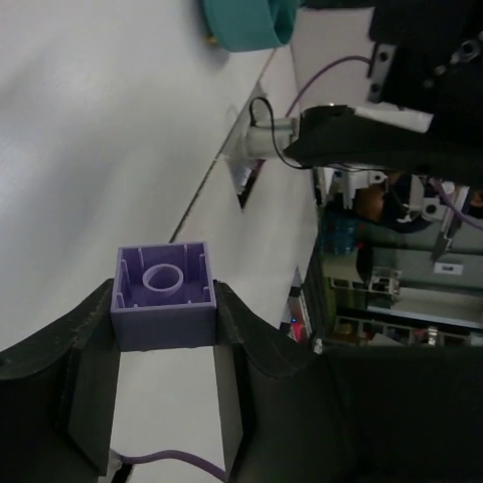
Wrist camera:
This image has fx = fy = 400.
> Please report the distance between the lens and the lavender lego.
Roughly 12.6 cm from the viewpoint.
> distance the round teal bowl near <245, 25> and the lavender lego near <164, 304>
That's roughly 46.1 cm.
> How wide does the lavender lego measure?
Looks like 3.2 cm.
